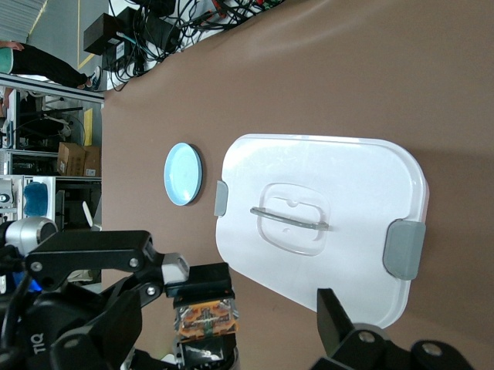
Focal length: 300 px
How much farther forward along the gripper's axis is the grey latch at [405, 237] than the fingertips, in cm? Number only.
15.9
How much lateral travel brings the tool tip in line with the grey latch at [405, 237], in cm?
right by 18.4
